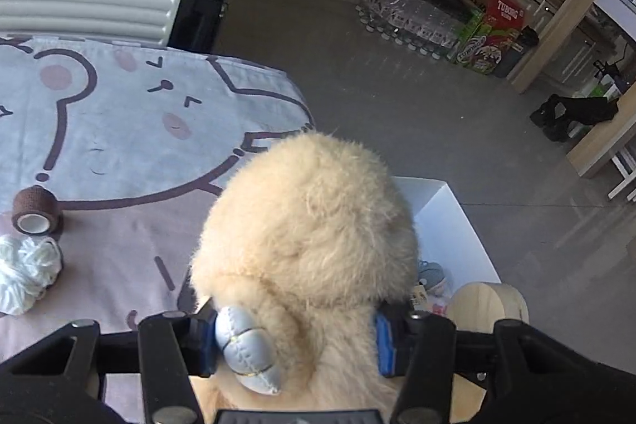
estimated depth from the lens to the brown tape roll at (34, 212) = 0.302 meters
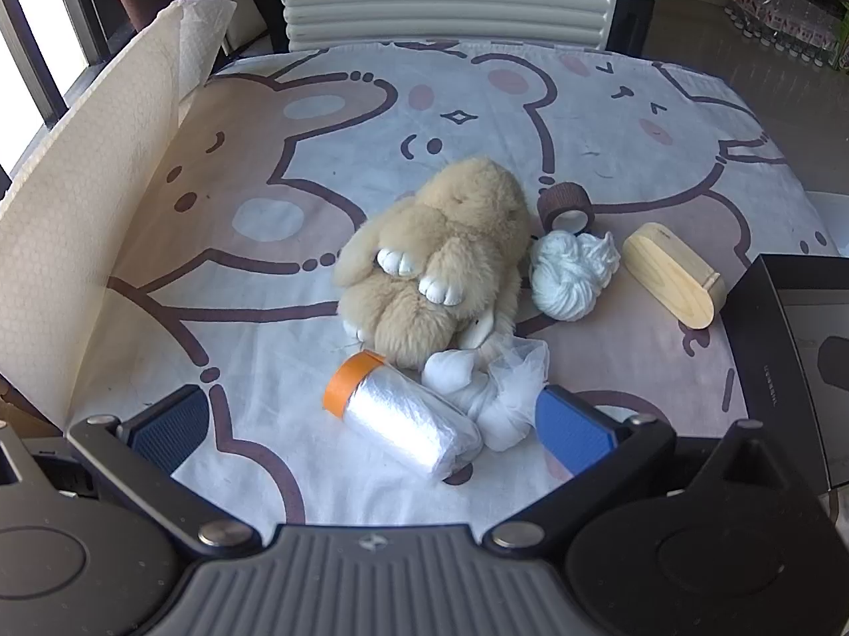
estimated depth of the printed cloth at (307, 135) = 0.484 meters
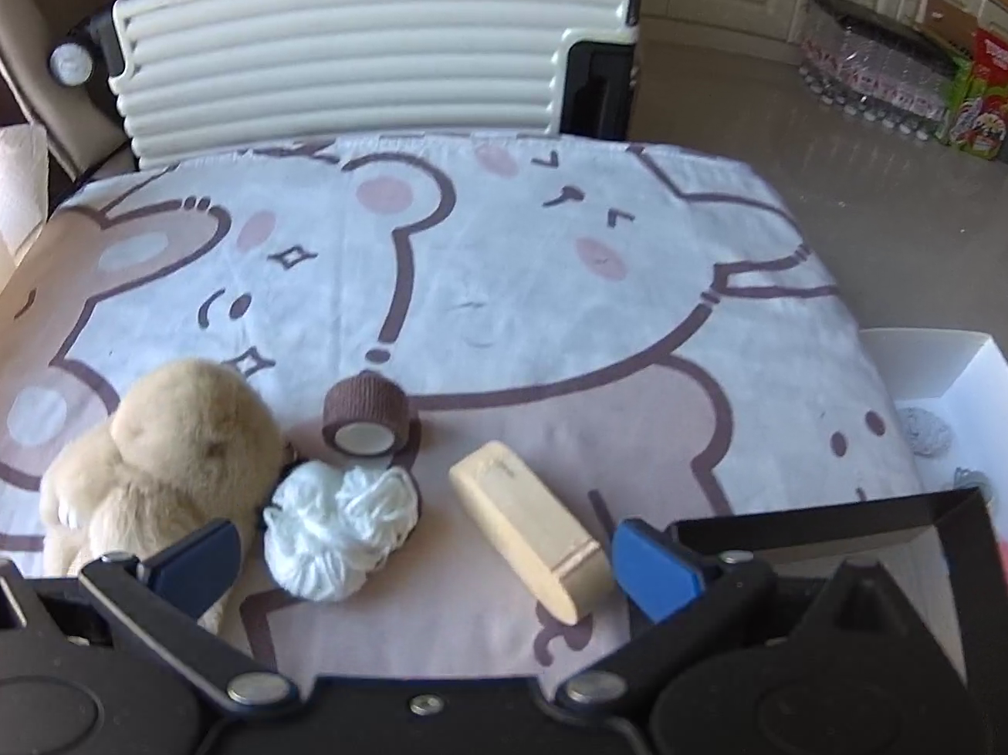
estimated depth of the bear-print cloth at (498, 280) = 0.383 meters
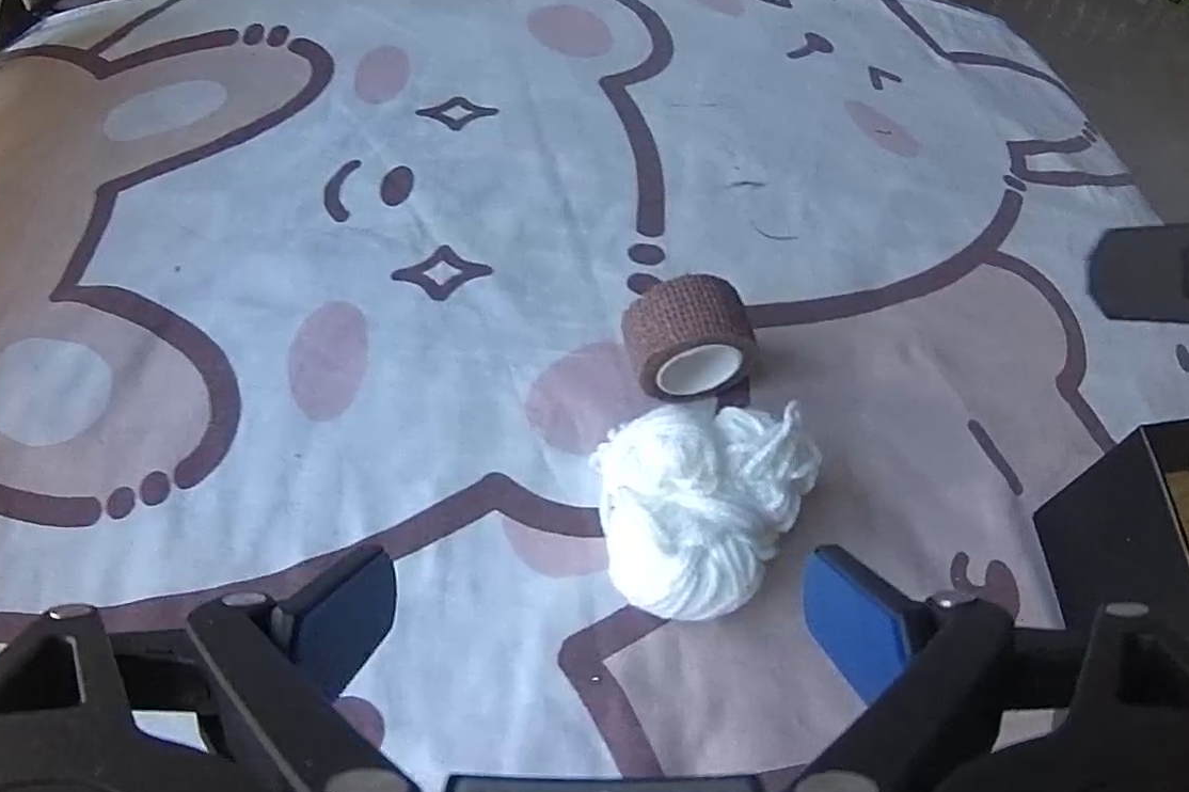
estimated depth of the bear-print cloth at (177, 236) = 0.301 meters
